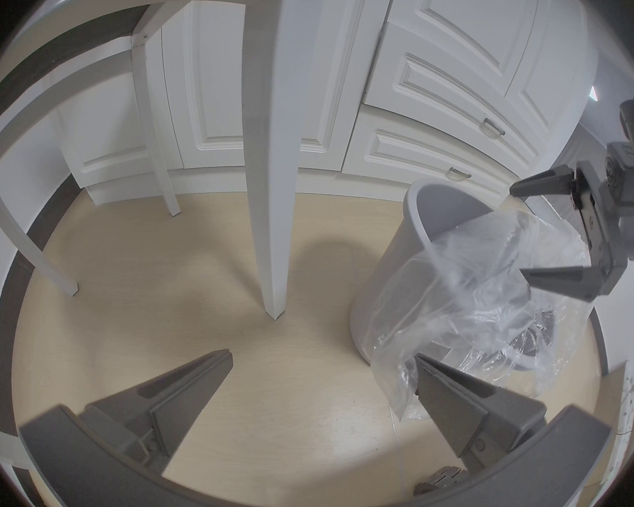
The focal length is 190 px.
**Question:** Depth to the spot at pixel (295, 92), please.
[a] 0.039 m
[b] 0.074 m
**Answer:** b

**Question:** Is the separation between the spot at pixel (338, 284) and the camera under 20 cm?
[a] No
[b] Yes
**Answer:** a

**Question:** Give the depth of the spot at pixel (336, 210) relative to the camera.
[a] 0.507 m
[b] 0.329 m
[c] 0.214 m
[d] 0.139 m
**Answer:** a

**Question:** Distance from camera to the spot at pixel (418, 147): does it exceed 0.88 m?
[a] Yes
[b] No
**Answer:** b

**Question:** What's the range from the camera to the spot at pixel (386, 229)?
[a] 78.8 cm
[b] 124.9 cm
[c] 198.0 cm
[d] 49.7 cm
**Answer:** d

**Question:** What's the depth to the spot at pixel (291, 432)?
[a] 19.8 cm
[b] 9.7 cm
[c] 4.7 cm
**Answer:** a

